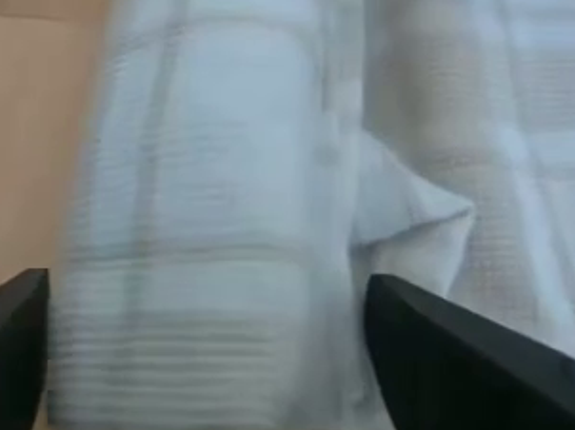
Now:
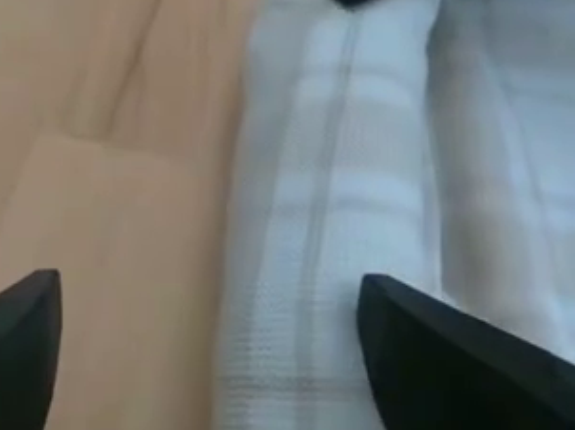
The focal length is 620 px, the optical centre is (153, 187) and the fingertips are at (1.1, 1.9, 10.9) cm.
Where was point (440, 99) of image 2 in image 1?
out of view
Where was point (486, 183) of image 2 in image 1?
out of view
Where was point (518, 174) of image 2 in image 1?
out of view
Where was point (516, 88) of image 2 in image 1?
out of view
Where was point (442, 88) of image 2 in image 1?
out of view
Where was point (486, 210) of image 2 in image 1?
[431, 30]
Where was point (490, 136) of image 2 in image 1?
out of view
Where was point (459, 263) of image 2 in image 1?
[393, 98]
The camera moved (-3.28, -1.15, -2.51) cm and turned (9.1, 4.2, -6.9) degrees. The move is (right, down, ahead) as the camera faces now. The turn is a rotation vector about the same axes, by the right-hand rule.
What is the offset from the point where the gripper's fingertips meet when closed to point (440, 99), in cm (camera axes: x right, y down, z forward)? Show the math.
Match in image 1: out of view, so can't triangulate
Depth ≈ 18.4 cm
Right of the camera = (x - centre x) × depth / focal length = (440 - 153) × 18.4 / 620 = 8.5 cm
Down from the camera = (y - centre y) × depth / focal length = (99 - 187) × 18.4 / 620 = -2.6 cm
Offset = (right, down, depth) - fingertips = (8.5, -2.6, 18.4) - (1.1, 1.9, 10.9) = (7.4, -4.5, 7.5) cm
Would the fingertips close on that exact spot? no
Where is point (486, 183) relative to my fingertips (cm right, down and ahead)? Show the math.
Match in image 1: out of view, so can't triangulate
Depth ≈ 16.8 cm
Right of the camera = (x - centre x) × depth / focal length = (486 - 153) × 16.8 / 620 = 9.0 cm
Down from the camera = (y - centre y) × depth / focal length = (183 - 187) × 16.8 / 620 = -0.1 cm
Offset = (right, down, depth) - fingertips = (9.0, -0.1, 16.8) - (1.1, 1.9, 10.9) = (7.9, -2.0, 5.9) cm
Would the fingertips close on that exact spot? no
